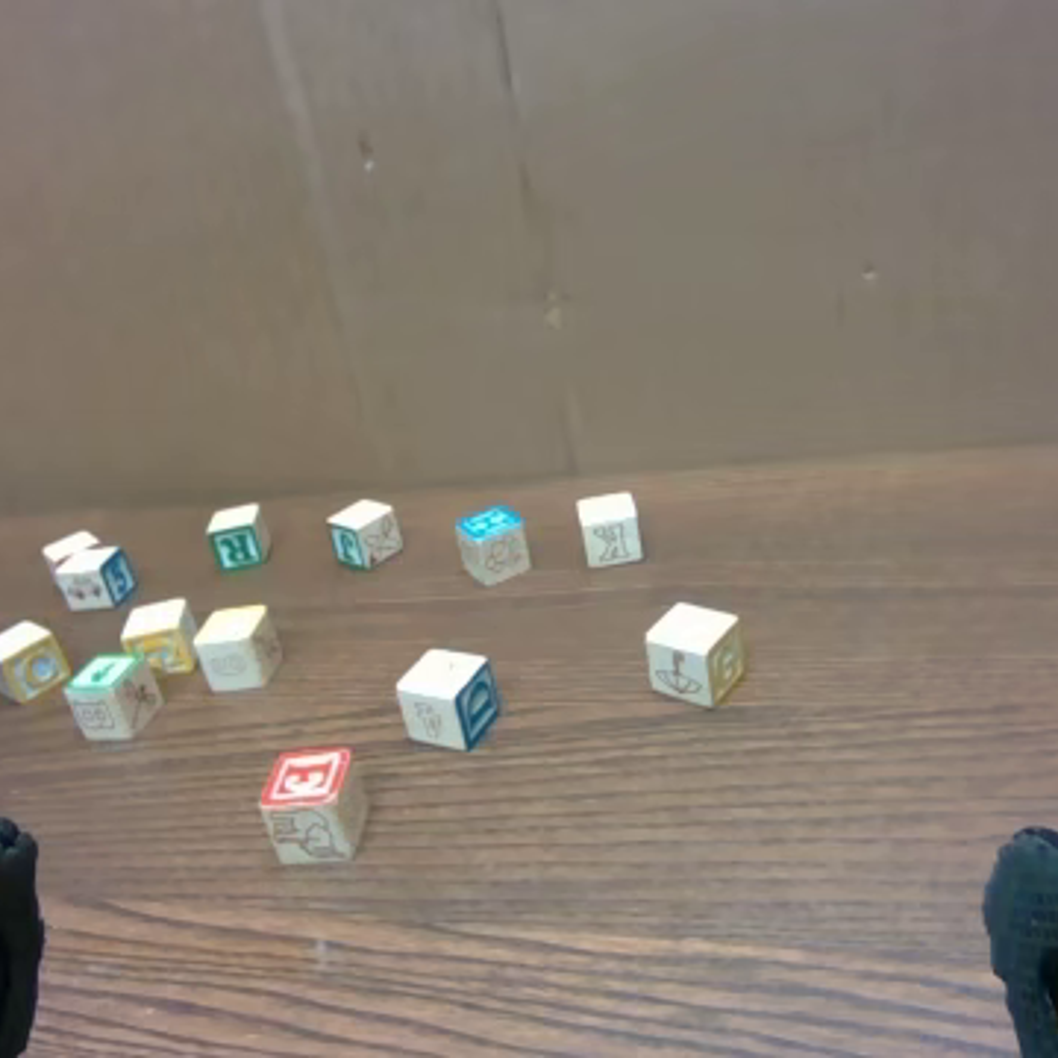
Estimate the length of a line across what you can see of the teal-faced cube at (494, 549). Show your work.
True size: about 4.1 cm
Opposite edges: (485, 509), (501, 580)
Size in pixels = sqrt((501 - 485)^2 + (580 - 509)^2) = 73 px
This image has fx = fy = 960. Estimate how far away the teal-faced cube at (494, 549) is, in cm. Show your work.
Distance from the camera = focal length * true size / size in pixels = 960 * 4.1 / 73 = 53.9 cm
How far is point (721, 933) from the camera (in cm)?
30.1
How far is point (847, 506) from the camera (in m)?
0.54
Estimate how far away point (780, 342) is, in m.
0.58
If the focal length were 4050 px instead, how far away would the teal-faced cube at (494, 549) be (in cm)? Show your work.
Distance from the camera = focal length * true size / size in pixels = 4050 * 4.1 / 73 = 227.5 cm
